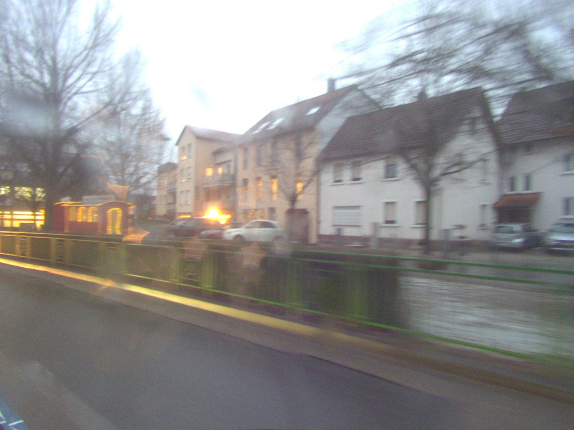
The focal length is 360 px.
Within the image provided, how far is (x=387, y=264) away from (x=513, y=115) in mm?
3691

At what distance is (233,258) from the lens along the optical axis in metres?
6.09

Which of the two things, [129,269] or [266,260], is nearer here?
[266,260]

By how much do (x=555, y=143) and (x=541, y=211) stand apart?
4.25m

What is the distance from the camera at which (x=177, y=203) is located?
44.5 metres

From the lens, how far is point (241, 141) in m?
33.7

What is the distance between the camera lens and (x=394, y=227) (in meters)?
23.4

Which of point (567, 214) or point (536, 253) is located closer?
point (536, 253)

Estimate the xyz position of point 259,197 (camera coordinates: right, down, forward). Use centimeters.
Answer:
(-260, -154, 3288)

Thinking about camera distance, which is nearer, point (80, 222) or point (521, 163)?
point (80, 222)

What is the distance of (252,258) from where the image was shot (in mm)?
5922

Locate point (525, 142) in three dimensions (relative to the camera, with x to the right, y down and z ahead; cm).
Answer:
(1601, -476, 2493)

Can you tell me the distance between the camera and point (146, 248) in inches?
307

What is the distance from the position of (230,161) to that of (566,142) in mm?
28513

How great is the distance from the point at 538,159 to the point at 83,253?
88.2 feet

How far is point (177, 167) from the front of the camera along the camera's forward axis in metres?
45.0

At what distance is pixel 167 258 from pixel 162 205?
46.3 metres

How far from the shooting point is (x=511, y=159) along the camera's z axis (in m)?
25.3

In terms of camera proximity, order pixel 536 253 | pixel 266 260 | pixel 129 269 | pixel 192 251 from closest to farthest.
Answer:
1. pixel 266 260
2. pixel 192 251
3. pixel 129 269
4. pixel 536 253

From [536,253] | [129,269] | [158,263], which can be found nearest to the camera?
[158,263]

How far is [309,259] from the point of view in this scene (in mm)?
5105

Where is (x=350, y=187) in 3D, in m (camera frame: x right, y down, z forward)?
(4.50, -1.90, 25.78)

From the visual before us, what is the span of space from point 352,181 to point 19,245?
19714mm
